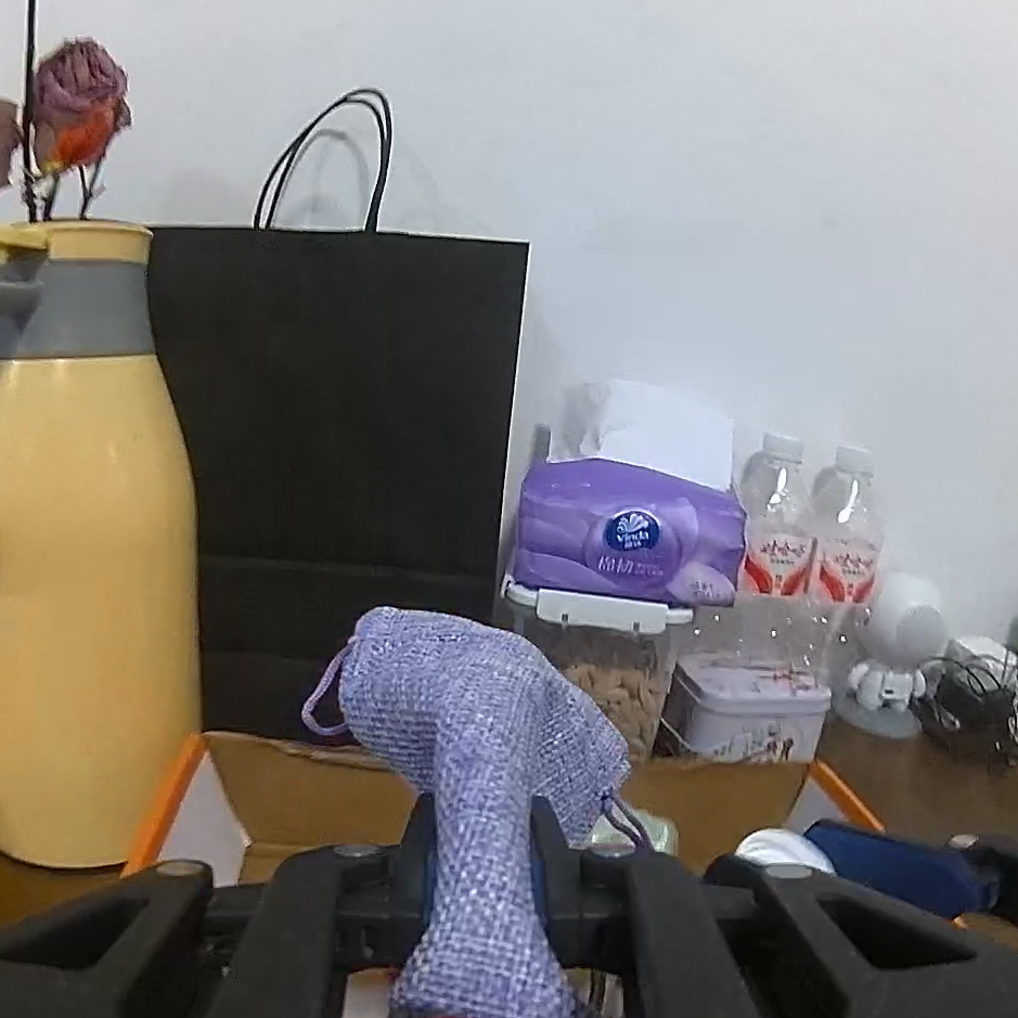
quick one: in the image, would the purple pouch at pixel 596,528 go down or up to get to the purple cloth at pixel 451,699? Answer in JSON.
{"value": "down"}
right or left: to end up in the horizontal centre of the frame, which way does the yellow jug at pixel 60,493 move? Answer in JSON.
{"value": "right"}
Which way across the photo must the yellow jug at pixel 60,493 be dragged so that it reaches the purple cloth at pixel 451,699? Answer right or left. Answer in JSON.
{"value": "right"}
depth relative to the camera, the yellow jug at pixel 60,493 vs the purple cloth at pixel 451,699: farther or closer? Answer in JSON.
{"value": "farther"}
The purple pouch at pixel 596,528 is fixed in place; which horizontal direction should the yellow jug at pixel 60,493 be shifted to reach it? Answer in JSON.
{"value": "right"}
Does the purple pouch at pixel 596,528 come in narrower than 20 cm? Answer in JSON.
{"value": true}
